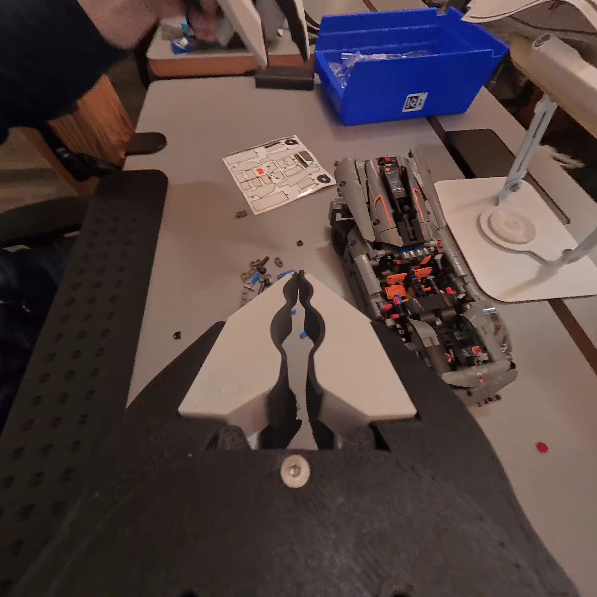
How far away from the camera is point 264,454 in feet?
0.171

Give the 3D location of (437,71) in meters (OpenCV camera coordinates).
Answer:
(0.242, -0.394, 0.434)

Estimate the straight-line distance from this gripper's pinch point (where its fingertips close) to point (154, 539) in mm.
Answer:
126

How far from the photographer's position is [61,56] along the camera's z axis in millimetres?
270

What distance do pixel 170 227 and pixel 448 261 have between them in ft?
1.230

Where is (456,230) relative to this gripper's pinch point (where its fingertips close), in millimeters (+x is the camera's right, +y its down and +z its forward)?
(230, -84, 211)

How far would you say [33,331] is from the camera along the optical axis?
11.32 inches

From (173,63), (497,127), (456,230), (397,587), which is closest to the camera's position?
(397,587)

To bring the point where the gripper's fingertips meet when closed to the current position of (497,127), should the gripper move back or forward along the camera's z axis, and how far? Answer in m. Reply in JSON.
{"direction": "forward", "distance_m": 0.344}

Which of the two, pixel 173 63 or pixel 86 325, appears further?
pixel 173 63

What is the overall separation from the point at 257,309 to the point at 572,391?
1.166ft

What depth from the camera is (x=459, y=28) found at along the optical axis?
1.664ft

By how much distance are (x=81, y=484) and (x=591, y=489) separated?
0.442 meters

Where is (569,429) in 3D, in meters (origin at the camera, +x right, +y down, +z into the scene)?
(0.265, 0.129, 0.245)

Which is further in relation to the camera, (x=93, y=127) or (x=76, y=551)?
(x=93, y=127)

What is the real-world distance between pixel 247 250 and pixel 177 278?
0.321ft

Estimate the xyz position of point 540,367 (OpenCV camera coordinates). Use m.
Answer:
(0.265, 0.075, 0.274)

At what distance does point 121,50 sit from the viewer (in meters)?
0.282

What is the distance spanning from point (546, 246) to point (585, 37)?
8.69 inches

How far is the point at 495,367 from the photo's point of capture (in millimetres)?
222

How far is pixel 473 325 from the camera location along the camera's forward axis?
0.787 feet

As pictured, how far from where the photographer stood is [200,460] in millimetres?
51

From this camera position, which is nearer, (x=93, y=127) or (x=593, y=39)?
(x=593, y=39)

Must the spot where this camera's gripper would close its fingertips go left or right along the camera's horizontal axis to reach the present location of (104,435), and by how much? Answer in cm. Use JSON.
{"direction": "left", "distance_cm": 17.9}

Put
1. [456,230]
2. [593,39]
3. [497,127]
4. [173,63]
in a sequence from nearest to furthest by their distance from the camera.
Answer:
[593,39] → [456,230] → [497,127] → [173,63]

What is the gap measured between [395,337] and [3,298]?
1.307 ft

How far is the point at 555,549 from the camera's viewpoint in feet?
0.670
